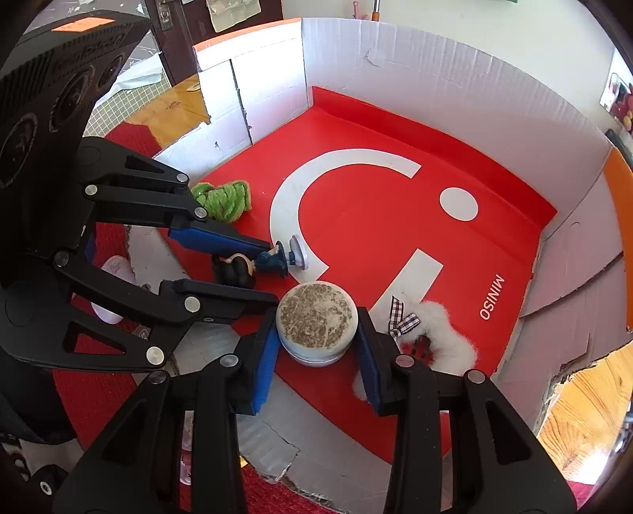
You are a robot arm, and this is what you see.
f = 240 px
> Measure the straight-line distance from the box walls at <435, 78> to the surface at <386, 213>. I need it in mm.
115
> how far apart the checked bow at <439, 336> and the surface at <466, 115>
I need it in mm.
156
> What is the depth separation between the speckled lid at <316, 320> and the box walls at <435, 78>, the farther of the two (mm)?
37
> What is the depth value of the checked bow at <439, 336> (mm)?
102
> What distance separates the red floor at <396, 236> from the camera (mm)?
152
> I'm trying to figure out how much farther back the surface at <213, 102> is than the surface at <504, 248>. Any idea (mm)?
22
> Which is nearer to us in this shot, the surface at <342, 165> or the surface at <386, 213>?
surface at <386, 213>
